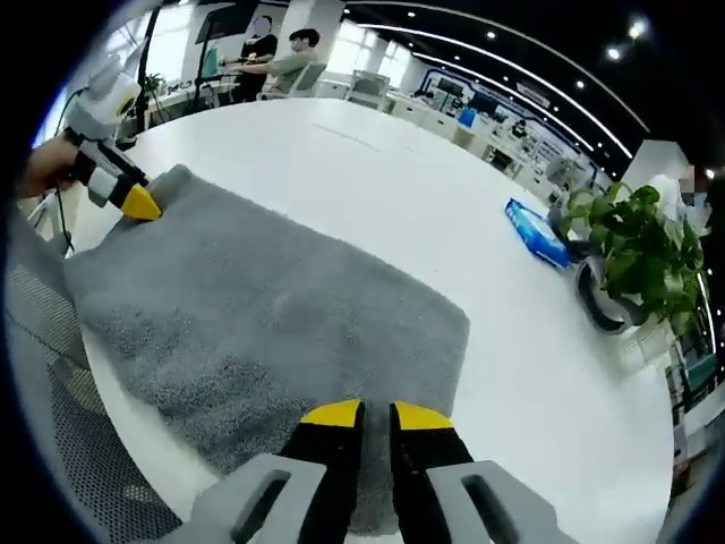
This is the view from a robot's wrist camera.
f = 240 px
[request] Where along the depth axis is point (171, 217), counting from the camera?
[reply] ~17.5 cm
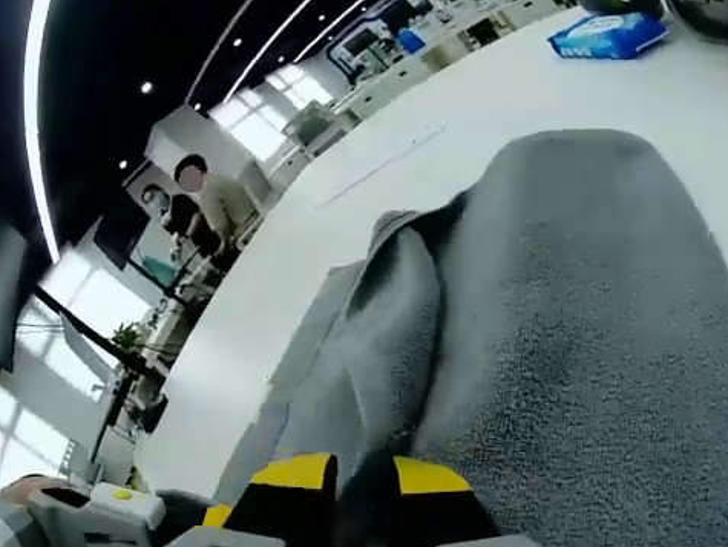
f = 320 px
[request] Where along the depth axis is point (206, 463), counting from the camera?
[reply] ~27.1 cm
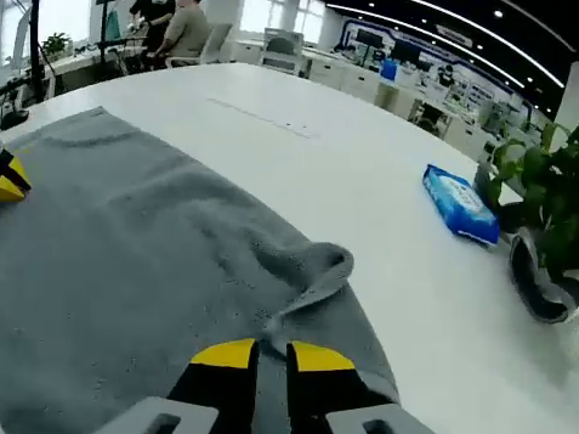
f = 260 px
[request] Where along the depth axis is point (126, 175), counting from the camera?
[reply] ~26.2 cm
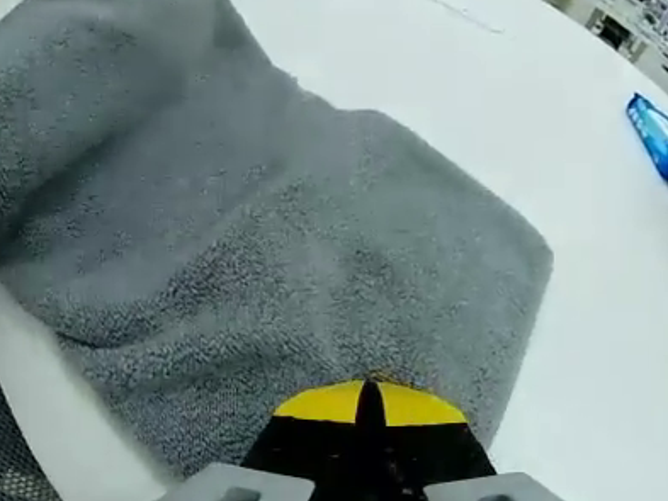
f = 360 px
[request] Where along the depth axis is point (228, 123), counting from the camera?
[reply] ~17.0 cm
